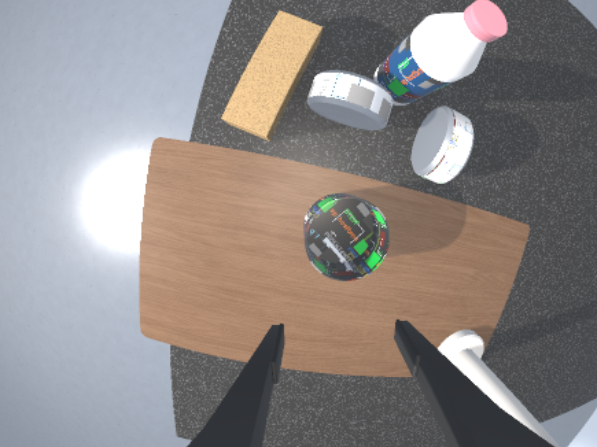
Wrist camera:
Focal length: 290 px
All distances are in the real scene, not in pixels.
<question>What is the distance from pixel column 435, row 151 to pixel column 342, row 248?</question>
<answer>about 6.1 in</answer>
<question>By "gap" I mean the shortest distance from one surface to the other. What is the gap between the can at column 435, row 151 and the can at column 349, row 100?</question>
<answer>about 2.1 in</answer>
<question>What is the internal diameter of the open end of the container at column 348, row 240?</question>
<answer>about 3.3 in</answer>
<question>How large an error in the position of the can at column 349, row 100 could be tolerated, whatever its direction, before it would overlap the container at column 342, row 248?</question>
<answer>about 3.0 in</answer>
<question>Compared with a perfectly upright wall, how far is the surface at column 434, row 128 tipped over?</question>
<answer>about 0 deg</answer>
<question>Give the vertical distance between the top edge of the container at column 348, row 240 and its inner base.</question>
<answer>about 2.0 in</answer>
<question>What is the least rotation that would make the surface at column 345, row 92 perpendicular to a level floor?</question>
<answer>about 73 deg</answer>
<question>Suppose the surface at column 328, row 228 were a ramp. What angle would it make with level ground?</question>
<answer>about 0 deg</answer>
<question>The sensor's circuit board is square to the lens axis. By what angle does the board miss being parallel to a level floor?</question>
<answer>about 11 deg</answer>
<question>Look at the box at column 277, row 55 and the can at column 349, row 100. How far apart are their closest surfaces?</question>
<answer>about 0.7 in</answer>
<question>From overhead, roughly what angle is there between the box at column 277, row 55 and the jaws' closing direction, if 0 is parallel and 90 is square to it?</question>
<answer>about 65 deg</answer>
